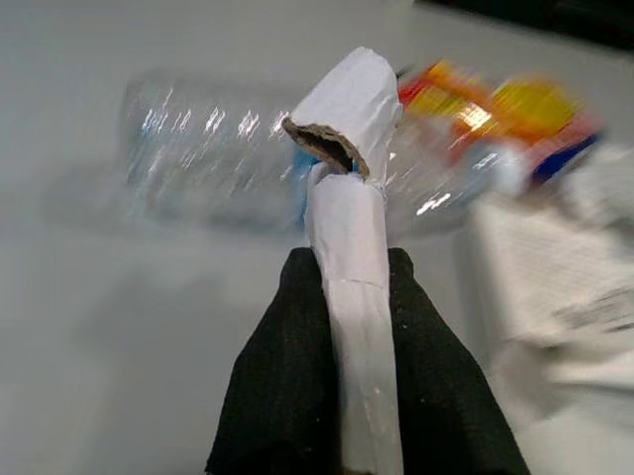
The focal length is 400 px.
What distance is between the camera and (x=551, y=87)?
0.250 m

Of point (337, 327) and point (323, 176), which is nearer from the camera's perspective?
point (337, 327)

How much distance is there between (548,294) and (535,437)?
0.043 meters

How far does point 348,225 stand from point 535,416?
88mm

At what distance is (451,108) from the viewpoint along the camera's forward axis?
23.3cm

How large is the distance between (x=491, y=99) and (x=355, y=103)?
18.1cm

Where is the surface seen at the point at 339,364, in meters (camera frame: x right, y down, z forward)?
(0.004, 0.021, 0.063)

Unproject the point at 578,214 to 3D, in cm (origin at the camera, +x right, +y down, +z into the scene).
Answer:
(12.8, -1.0, 19.7)

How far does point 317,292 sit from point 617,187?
0.196 m

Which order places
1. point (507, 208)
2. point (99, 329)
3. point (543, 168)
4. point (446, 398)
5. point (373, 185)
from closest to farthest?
point (446, 398), point (373, 185), point (99, 329), point (507, 208), point (543, 168)

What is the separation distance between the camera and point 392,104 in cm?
9.8

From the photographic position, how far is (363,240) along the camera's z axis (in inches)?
2.88

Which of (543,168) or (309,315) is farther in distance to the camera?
(543,168)

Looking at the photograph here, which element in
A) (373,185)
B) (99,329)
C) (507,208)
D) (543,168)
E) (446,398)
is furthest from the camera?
(543,168)

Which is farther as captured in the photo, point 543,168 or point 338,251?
point 543,168

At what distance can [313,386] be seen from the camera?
2.25 inches

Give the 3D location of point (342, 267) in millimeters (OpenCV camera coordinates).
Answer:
(4, 6, 70)

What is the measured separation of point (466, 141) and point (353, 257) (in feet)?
0.560

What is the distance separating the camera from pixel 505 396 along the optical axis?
0.116 meters

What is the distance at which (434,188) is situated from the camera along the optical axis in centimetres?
16.8

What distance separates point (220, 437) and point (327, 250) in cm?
3.4

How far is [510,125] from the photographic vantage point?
0.220 m

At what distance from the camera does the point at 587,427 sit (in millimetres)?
116
